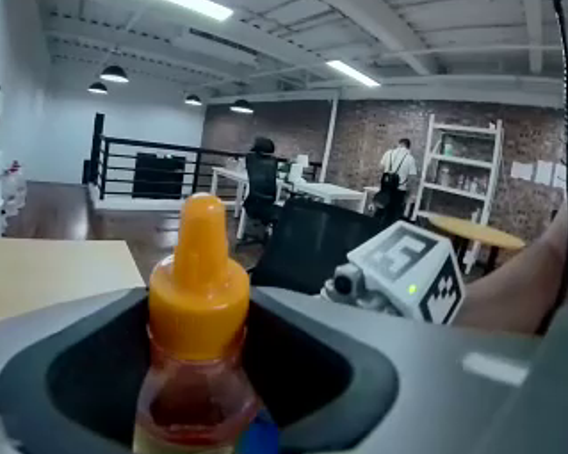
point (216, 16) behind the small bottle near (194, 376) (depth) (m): 1.8
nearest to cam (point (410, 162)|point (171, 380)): point (171, 380)
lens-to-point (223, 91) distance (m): 4.8
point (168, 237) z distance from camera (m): 2.7
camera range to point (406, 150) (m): 3.7
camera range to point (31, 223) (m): 2.0
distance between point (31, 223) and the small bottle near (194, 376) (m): 3.1
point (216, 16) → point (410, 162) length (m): 3.0
